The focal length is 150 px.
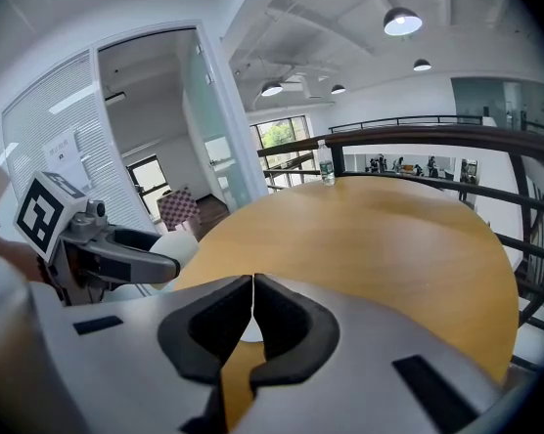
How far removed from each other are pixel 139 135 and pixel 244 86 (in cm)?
317.8

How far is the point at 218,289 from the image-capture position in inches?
3.31

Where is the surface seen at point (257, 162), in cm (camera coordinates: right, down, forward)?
(-12.5, -49.4, 127.6)

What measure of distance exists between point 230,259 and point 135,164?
413.9 cm

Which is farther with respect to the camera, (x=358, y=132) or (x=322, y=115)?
(x=322, y=115)

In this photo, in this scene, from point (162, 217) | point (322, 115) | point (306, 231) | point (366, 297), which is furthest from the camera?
point (322, 115)

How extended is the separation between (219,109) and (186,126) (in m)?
3.127

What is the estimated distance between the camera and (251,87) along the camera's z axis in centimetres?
337.0

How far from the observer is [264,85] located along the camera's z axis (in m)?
2.656

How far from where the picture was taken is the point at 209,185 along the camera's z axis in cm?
383.4

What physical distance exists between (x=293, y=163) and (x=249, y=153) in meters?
4.739

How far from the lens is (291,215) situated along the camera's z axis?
56.8 centimetres

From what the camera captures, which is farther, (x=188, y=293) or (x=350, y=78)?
(x=350, y=78)

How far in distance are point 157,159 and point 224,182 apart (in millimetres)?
2736

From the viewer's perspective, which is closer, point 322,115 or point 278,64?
point 278,64

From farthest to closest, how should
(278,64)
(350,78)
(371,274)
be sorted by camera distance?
(350,78) > (278,64) > (371,274)

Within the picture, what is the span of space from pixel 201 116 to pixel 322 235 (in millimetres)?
1860

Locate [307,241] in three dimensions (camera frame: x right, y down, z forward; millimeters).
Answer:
(101, 71, 418)

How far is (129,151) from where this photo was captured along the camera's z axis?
94.51 inches

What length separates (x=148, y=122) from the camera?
2.451 m

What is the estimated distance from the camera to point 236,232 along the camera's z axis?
0.571 metres

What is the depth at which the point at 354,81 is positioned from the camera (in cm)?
394.9

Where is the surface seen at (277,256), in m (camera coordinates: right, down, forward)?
(0.015, 0.108, 0.400)
